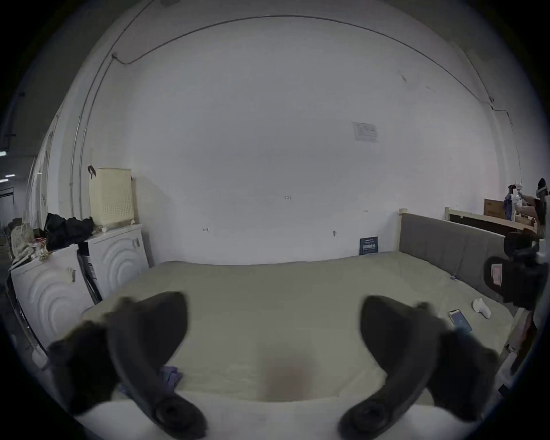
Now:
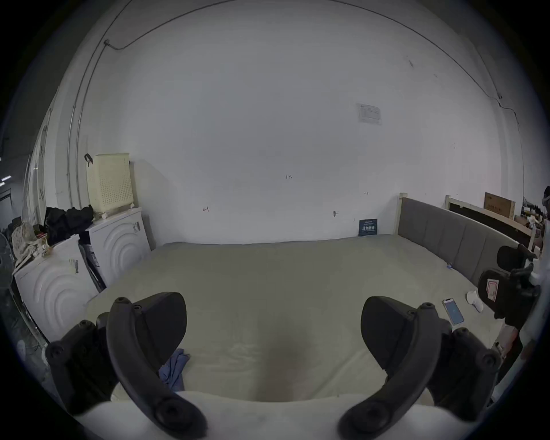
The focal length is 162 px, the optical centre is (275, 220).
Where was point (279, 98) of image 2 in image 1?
[278, 120]
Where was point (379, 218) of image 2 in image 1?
[379, 235]
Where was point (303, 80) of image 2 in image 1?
[301, 102]
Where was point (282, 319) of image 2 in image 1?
[281, 340]
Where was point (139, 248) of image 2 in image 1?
[137, 264]
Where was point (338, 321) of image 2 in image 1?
[340, 341]
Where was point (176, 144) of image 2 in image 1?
[178, 163]
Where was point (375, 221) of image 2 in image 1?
[375, 239]
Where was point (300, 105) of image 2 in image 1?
[299, 126]
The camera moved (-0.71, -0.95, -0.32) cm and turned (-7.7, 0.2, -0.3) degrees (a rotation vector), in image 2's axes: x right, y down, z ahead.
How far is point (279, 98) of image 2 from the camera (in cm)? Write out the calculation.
Match in image 1: (278, 120)
Lens distortion: too large to triangulate
Depth by eye: about 94.1 cm
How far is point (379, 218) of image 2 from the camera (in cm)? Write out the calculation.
Match in image 1: (379, 235)
Lens distortion: too large to triangulate
Depth by eye: about 116.8 cm
